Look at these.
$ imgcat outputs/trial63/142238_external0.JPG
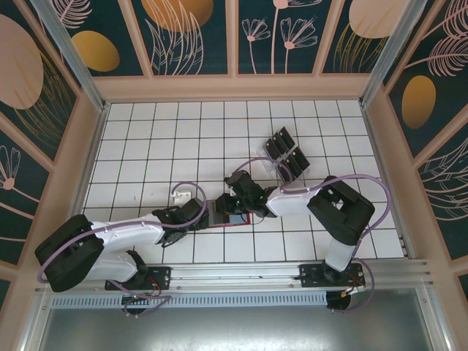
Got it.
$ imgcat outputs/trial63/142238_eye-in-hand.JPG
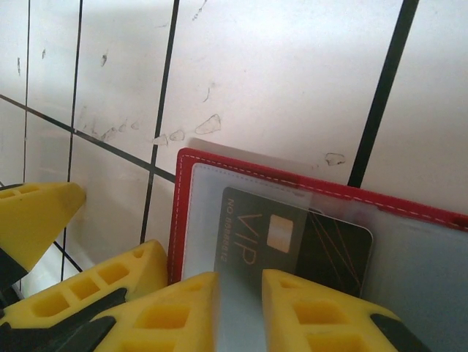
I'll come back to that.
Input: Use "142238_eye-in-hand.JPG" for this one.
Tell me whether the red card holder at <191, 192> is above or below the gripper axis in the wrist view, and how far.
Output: up 0.012 m
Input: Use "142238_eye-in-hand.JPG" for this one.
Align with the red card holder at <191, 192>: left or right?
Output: left
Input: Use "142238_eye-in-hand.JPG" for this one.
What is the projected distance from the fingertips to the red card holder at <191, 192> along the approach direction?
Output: approximately 0.039 m
